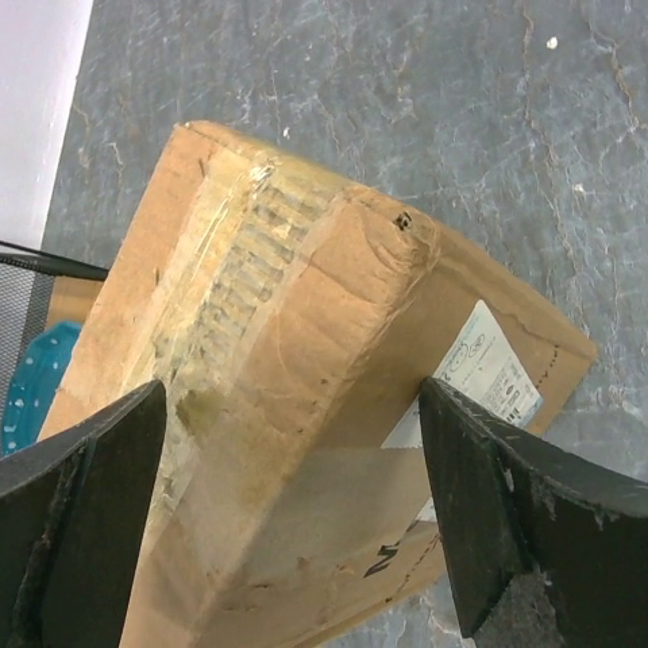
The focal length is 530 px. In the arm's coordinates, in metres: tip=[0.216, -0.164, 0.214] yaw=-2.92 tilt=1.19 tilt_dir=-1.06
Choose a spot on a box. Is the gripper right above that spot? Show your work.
Box: pixel (292, 300)
Spot straight below the gripper: (292, 392)
Offset right in the image ≈ 0.012 m
Offset up in the image ≈ 0.022 m
Image right, in the arm's axes = (cos(yaw), sin(yaw)) = (cos(-2.92), sin(-2.92)) = (-0.976, -0.220)
Image up, in the arm's axes = (-sin(yaw), cos(yaw)) = (0.220, -0.976)
Move = offset right × image right + offset up × image up = 0.012 × (-0.976, -0.220) + 0.022 × (0.220, -0.976) = (-0.007, -0.024) m
Target = tip + move = (0.216, -0.164) + (-0.007, -0.024) = (0.209, -0.188) m
Length of the move = √((-0.007)² + (-0.024)²) = 0.025 m
Lined up (within 0.02 m)? 0.025 ≥ 0.02, so no
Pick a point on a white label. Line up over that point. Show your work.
White label: pixel (481, 365)
Spot straight below the gripper: (292, 392)
Offset right in the image ≈ 0.039 m
Offset up in the image ≈ 0.010 m
Image right, in the arm's axes = (cos(yaw), sin(yaw)) = (cos(-2.92), sin(-2.92)) = (-0.976, -0.220)
Image up, in the arm's axes = (-sin(yaw), cos(yaw)) = (0.220, -0.976)
Move = offset right × image right + offset up × image up = 0.039 × (-0.976, -0.220) + 0.010 × (0.220, -0.976) = (-0.036, -0.018) m
Target = tip + move = (0.216, -0.164) + (-0.036, -0.018) = (0.180, -0.182) m
Length of the move = √((-0.036)² + (-0.018)²) = 0.040 m
Lined up to begin with (within 0.02 m)? 0.040 ≥ 0.02, so no
